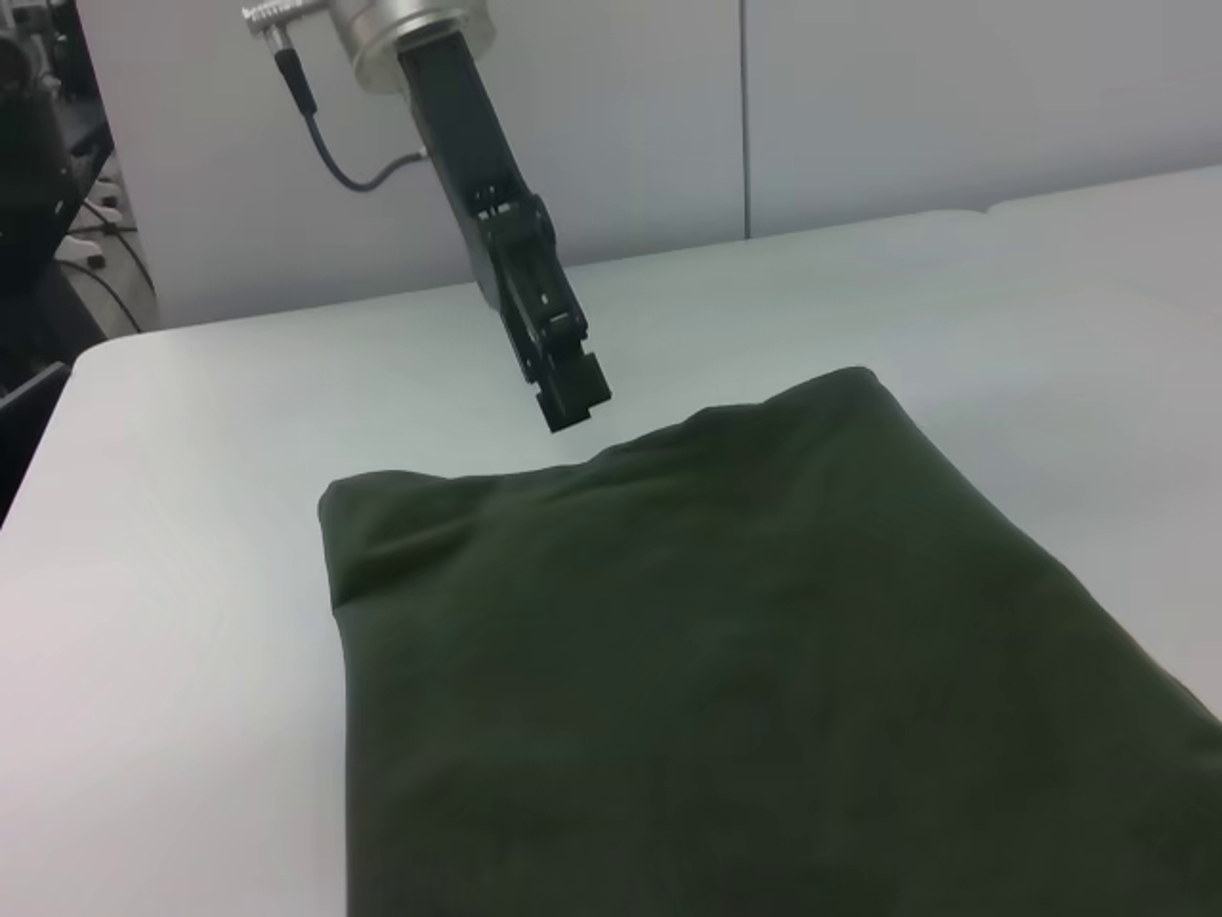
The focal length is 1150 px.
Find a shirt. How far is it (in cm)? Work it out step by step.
Pixel: (726, 669)
Endpoints: (342, 641), (1137, 641)
Apparent size = 1137 - 342 = 795 px
Real size ≈ 25.8 cm
Depth = focal length × real size / apparent size = 1150 × 25.8 / 795 = 37.3 cm
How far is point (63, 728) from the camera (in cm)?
37.5
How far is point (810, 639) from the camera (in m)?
0.376
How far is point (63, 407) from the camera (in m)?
0.617
